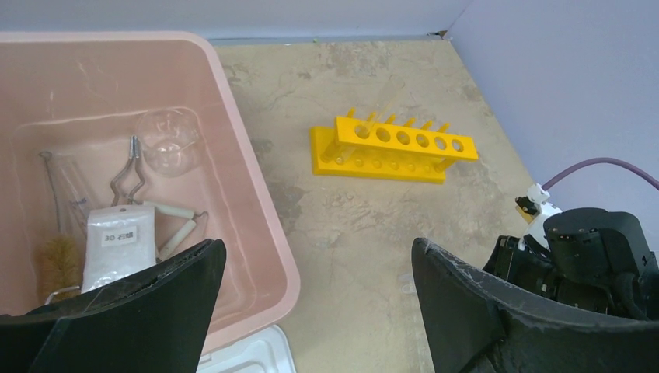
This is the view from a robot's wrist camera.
Tell me the distance from the viewpoint to the pink tub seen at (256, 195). Report lengths in cm.
Answer:
28.9 centimeters
The small packet: left or right of the hand?
Answer:
left
distance from fingertips to the brush? Report lengths in cm.
Answer:
30.3 centimeters
State whether the pink tub appears left or right of the gripper.
Answer:
left
